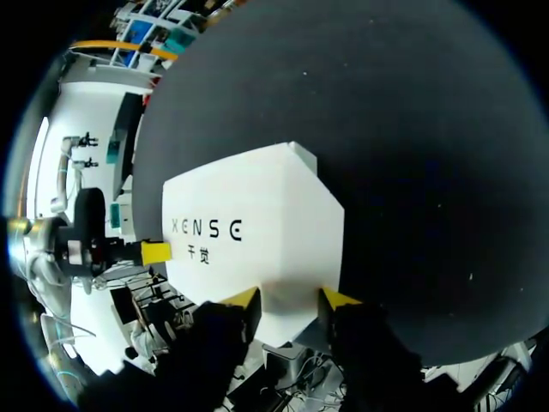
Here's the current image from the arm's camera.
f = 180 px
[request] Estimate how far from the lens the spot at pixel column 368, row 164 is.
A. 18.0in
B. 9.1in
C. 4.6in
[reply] C. 4.6in
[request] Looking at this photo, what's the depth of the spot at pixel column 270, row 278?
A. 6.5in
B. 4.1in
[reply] B. 4.1in
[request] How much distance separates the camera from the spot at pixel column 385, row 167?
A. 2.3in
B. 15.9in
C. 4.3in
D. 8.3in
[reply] C. 4.3in
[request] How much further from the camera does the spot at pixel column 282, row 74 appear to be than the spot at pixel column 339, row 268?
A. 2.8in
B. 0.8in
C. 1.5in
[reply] C. 1.5in
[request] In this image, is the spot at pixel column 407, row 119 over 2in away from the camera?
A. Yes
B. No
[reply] A. Yes
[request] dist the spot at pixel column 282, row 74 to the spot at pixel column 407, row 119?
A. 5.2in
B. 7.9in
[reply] A. 5.2in
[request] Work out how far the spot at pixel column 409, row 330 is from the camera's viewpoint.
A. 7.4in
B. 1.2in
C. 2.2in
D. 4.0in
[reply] D. 4.0in
